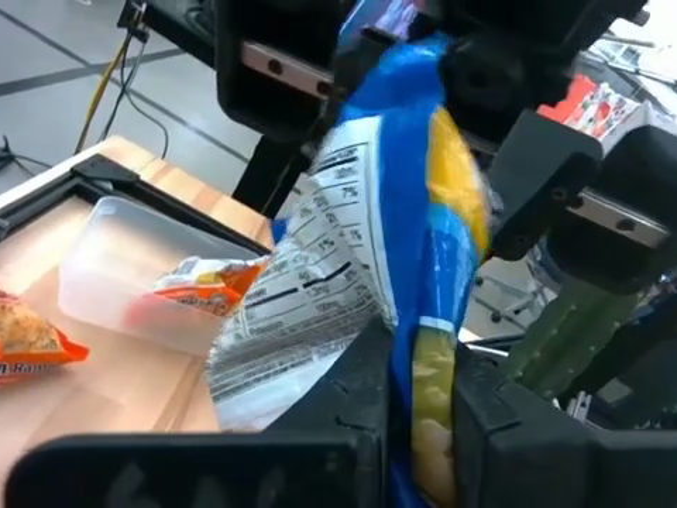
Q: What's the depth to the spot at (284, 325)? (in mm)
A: about 113mm
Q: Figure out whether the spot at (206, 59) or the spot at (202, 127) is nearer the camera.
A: the spot at (206, 59)
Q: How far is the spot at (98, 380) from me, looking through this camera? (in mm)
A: about 407mm
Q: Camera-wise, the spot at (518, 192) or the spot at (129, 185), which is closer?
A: the spot at (518, 192)
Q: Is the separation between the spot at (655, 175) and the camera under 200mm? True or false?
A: true
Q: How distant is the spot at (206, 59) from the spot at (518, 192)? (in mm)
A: about 908mm
